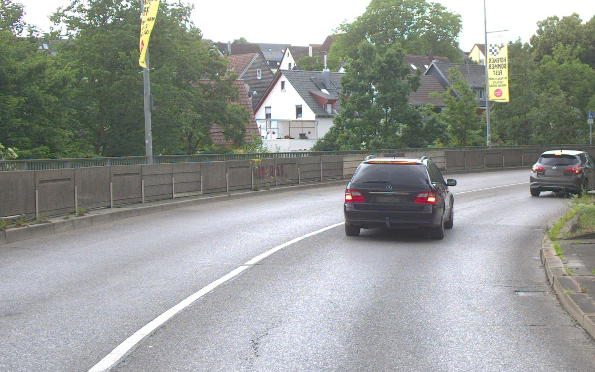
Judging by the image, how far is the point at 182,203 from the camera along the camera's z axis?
89.9 feet

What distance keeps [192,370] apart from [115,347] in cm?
120

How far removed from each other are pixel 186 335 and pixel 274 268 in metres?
5.65

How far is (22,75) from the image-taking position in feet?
108

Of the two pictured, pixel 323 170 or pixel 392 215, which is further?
pixel 323 170

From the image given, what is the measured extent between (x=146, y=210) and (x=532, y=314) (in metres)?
14.6

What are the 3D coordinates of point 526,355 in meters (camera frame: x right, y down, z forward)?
(1.79, 1.32, 8.96)

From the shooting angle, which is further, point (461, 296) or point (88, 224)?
point (88, 224)

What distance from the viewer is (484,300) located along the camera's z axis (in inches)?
494

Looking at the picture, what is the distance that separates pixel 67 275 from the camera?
13.9 meters

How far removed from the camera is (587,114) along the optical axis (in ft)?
251

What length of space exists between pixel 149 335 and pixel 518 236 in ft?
45.0

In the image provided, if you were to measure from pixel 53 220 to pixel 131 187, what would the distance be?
5337 mm

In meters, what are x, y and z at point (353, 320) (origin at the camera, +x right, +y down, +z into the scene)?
(0.52, 1.25, 10.78)

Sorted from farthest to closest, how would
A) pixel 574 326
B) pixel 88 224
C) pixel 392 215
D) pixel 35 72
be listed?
pixel 35 72
pixel 88 224
pixel 392 215
pixel 574 326

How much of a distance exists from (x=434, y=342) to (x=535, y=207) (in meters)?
22.6

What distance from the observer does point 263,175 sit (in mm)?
34921

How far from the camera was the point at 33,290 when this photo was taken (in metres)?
12.5

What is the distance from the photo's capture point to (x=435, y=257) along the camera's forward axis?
17.4 metres

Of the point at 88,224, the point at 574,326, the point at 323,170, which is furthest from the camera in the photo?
the point at 323,170

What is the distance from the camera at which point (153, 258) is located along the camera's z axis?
1609cm

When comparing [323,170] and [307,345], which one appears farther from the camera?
[323,170]

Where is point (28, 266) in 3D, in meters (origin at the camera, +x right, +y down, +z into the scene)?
(-3.47, 1.03, 14.83)
